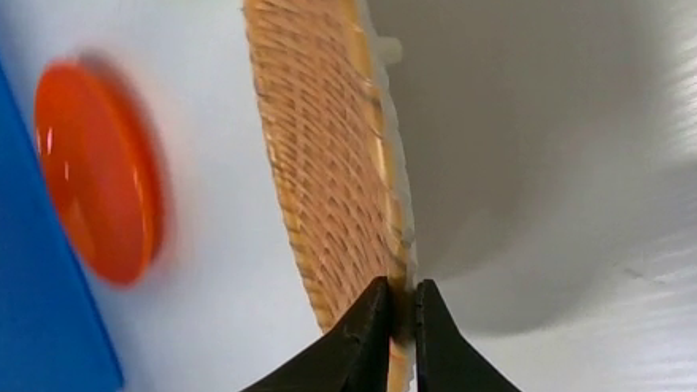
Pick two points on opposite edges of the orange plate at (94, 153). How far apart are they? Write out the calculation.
Actual span ≈ 14.3 cm
Edge pixels: (69, 62), (133, 284)
Span in the image = √((133 − 69)² + (284 − 62)²) = 231 px
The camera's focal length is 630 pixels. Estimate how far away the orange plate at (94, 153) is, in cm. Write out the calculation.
Distance = focal length × actual span / span in the image = 630 × 14.3 / 231 = 39.0 cm
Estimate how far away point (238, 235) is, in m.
0.33
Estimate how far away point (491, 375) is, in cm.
8.7
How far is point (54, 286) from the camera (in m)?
0.47
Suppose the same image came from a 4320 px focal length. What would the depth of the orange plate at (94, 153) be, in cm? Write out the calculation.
Distance = focal length × actual span / span in the image = 4320 × 14.3 / 231 = 267.4 cm
